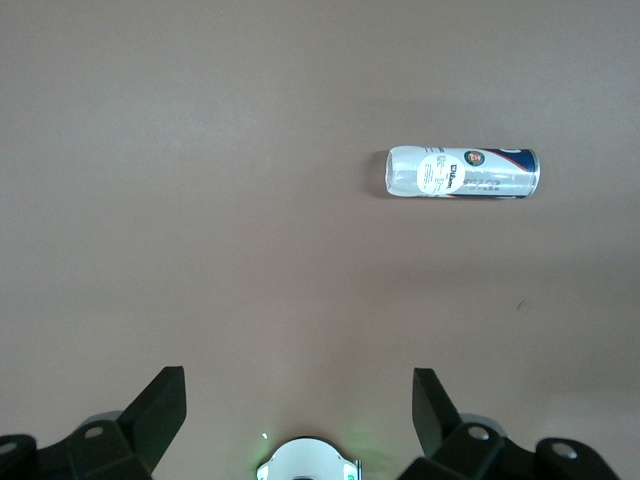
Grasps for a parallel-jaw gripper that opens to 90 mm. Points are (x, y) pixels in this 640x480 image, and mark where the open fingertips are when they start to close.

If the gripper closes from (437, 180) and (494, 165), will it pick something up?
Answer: No

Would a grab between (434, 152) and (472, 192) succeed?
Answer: No

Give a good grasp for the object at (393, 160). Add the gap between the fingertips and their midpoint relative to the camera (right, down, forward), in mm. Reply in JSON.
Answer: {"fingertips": [[458, 202], [464, 142]], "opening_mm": 89, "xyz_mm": [206, -106, 575]}

